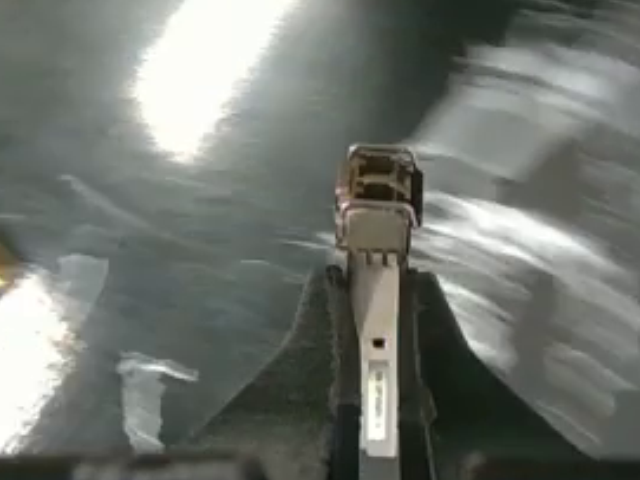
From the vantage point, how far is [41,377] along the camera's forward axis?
0.833ft

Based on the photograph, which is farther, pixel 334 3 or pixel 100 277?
pixel 100 277

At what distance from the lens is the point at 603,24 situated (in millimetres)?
190

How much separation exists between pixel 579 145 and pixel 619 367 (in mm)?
65

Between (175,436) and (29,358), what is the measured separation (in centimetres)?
4.4

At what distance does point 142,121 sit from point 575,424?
0.447 feet

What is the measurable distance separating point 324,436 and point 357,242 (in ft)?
0.168

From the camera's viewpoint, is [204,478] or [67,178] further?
[67,178]

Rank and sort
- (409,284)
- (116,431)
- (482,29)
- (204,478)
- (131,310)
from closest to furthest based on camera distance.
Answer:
(204,478) < (409,284) < (482,29) < (131,310) < (116,431)

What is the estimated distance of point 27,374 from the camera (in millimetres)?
254

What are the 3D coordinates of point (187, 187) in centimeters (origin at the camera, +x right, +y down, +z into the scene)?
(-3.1, -1.3, 22.0)

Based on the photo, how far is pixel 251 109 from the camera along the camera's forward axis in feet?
0.684

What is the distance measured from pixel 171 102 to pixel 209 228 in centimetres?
3.3

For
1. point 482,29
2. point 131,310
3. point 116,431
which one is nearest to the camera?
point 482,29

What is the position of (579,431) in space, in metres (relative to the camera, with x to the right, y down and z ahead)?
(0.070, 0.051, 0.247)

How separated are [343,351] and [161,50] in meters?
0.116

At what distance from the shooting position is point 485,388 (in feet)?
0.312

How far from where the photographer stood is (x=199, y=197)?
0.221 m

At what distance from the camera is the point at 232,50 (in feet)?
0.661

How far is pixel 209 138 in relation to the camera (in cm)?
21.3

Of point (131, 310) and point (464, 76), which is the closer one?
point (464, 76)

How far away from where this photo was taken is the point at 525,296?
0.745 ft

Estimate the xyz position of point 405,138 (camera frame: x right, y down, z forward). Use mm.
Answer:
(19, -23, 208)
